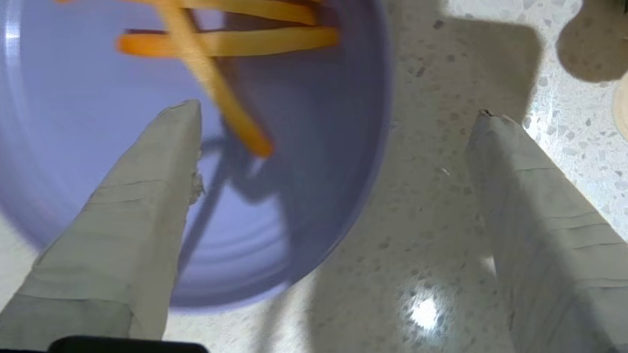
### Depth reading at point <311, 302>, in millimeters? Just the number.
218

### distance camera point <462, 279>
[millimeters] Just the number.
204

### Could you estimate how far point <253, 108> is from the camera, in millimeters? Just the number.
197

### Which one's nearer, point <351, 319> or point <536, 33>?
point <536, 33>

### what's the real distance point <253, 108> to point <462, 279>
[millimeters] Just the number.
113

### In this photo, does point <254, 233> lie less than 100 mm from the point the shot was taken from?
No.

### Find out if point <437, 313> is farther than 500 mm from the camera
No.

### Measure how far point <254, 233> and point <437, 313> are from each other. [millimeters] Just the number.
86

